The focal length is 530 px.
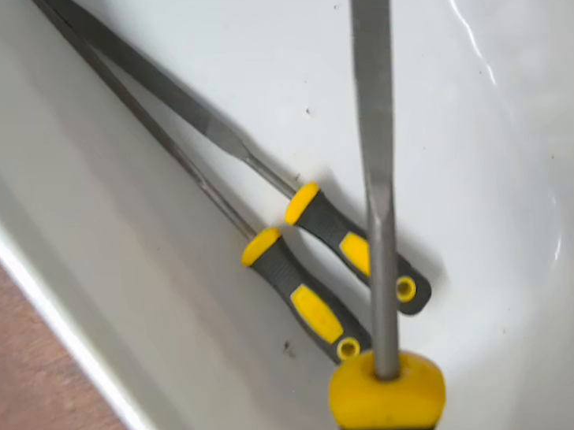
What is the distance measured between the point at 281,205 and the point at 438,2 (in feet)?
0.294

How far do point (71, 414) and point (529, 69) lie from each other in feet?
0.681

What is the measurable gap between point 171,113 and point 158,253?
0.046m

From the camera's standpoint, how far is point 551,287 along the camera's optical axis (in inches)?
7.80

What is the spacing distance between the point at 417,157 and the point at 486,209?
34 mm

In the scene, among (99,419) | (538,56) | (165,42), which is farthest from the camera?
(99,419)

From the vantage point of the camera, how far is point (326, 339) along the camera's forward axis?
0.194 m

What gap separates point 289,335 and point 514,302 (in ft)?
0.296

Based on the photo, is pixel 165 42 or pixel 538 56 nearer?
pixel 538 56

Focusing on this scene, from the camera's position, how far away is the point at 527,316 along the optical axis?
199mm

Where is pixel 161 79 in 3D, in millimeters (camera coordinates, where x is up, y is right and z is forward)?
(43, -40, 195)

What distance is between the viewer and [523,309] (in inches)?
7.88

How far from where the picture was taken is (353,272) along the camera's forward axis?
0.645 ft

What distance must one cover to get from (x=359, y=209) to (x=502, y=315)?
0.071 metres

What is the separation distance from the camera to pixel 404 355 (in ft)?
0.269

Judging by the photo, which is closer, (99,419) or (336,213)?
(336,213)

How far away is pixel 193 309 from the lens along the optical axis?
0.193 meters

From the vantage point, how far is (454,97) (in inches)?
7.53

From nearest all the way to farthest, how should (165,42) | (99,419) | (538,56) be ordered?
1. (538,56)
2. (165,42)
3. (99,419)

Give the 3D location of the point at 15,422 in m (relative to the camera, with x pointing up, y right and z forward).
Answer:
(-0.072, -0.096, 0.222)

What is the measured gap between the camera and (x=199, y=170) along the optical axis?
0.198 metres

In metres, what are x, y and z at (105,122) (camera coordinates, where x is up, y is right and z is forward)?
(0.029, -0.059, 0.199)

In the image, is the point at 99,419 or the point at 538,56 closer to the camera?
the point at 538,56
